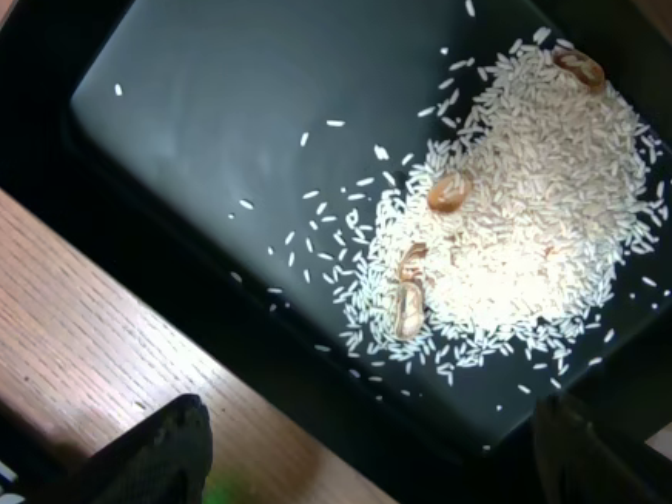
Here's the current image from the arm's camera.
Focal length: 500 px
Input: Give me the fingertip distance to the black tray at (211, 16).
Output: 16.6cm
